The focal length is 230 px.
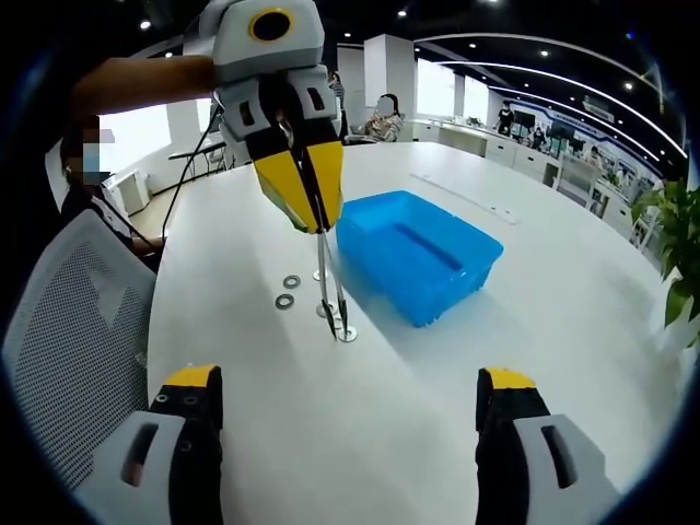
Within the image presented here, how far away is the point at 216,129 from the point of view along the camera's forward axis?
79.6cm

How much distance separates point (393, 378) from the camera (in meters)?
0.158

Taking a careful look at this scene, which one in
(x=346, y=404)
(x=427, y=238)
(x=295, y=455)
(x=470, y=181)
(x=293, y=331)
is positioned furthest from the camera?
(x=470, y=181)

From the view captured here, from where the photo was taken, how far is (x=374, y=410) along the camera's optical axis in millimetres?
139

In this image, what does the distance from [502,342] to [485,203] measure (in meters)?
0.345

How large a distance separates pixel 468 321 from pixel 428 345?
52 mm

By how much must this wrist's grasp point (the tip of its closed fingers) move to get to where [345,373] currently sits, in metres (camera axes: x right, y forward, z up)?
(-0.009, 0.037, -0.019)

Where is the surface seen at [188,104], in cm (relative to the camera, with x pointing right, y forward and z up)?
(-276.8, 244.2, 277.4)

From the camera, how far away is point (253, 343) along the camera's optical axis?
0.181m

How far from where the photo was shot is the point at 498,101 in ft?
12.903

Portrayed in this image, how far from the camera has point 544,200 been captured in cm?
48.8

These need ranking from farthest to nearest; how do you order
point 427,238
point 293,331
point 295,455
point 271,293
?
point 427,238 → point 271,293 → point 293,331 → point 295,455

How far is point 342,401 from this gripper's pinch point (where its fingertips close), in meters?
0.040

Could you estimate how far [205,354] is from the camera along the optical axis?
168 mm

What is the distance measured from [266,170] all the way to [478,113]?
653.3 centimetres

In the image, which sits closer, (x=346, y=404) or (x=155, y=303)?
(x=346, y=404)

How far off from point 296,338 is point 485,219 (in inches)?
14.44

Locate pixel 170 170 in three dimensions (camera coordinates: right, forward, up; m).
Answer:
(-3.246, 2.922, 1.743)

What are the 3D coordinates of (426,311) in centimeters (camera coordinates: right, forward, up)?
(5.9, 17.4, -3.5)

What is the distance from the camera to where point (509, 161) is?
6.117ft

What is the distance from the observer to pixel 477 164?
71.4 cm

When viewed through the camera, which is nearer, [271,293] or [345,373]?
[345,373]

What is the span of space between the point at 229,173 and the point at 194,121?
3.748 m

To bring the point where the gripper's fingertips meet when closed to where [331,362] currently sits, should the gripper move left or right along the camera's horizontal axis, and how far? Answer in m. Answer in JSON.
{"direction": "left", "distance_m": 0.019}

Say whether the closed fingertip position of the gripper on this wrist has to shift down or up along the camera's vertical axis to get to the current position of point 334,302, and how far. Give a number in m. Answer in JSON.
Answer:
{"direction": "up", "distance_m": 0.028}

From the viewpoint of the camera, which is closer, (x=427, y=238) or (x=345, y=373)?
(x=345, y=373)

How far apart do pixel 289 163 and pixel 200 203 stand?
48.5cm
